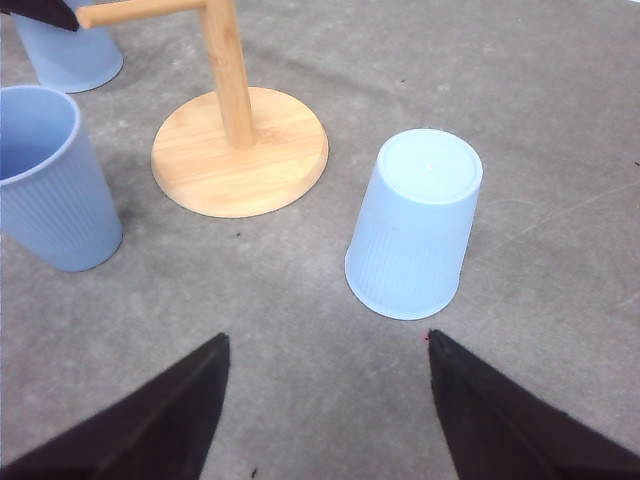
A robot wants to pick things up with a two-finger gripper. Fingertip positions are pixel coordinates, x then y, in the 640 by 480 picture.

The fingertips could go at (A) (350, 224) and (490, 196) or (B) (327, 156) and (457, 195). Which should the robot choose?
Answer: A

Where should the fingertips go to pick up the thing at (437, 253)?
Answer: [[347, 195], [489, 230]]

